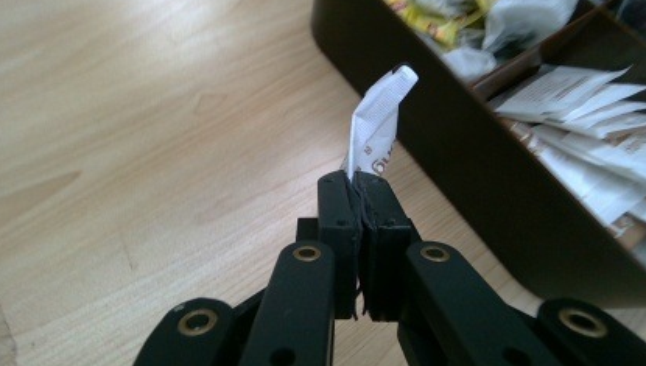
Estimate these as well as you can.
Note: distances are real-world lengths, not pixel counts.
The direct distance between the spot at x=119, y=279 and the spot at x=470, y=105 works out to seventeen centimetres.
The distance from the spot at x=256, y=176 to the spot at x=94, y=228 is eight centimetres.
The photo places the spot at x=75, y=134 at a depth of seventeen centimetres.
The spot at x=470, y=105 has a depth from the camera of fourteen centimetres.
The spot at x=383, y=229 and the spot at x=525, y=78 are nineteen centimetres apart.
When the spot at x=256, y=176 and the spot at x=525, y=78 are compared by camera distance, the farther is the spot at x=525, y=78.
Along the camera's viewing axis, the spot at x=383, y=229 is eight centimetres out.
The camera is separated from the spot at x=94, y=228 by sixteen centimetres.
